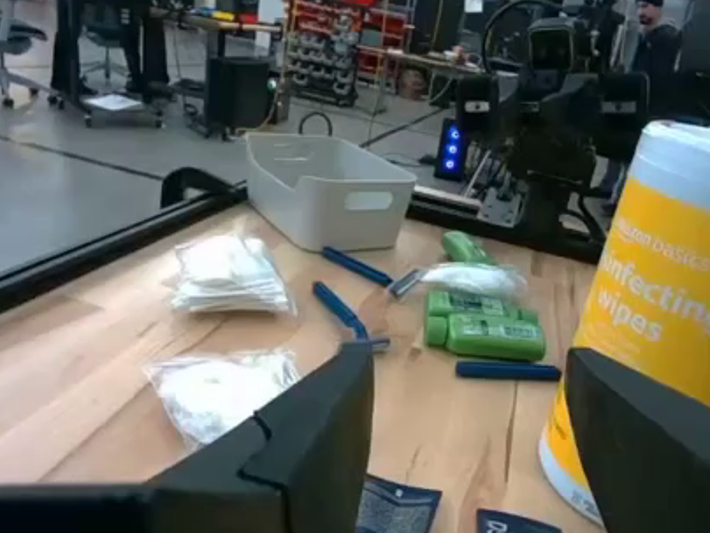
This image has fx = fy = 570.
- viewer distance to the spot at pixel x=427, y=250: 57.2 cm
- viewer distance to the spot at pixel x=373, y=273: 49.2 cm
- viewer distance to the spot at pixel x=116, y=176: 246.8 cm
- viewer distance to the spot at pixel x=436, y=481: 28.5 cm
